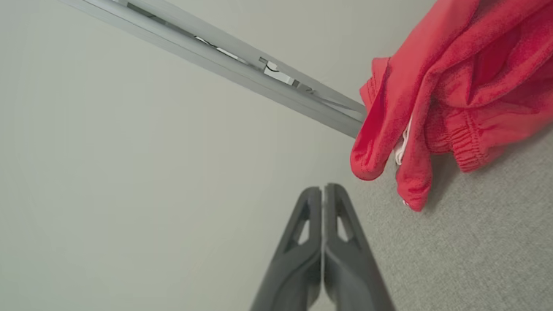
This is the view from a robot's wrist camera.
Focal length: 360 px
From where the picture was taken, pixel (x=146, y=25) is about sixty-seven centimetres away.
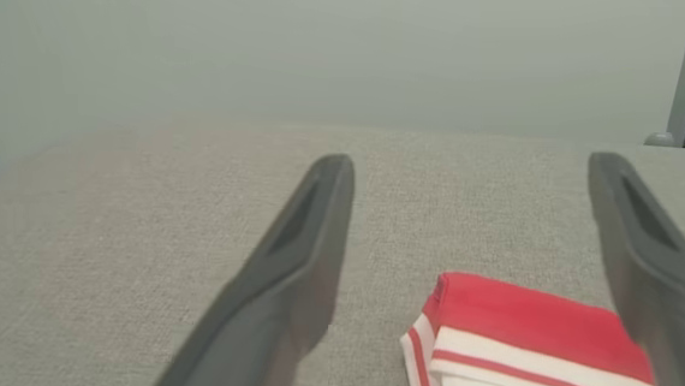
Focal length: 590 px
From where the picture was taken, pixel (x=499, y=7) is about sixty-six centimetres away.
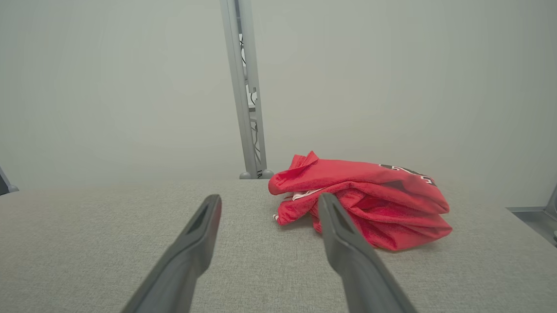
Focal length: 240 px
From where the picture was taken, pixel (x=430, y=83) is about sixty-seven centimetres away.
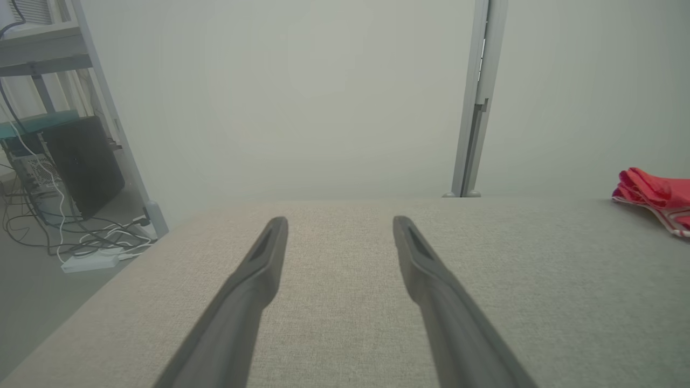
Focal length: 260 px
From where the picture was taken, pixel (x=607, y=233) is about thirty-three centimetres away.
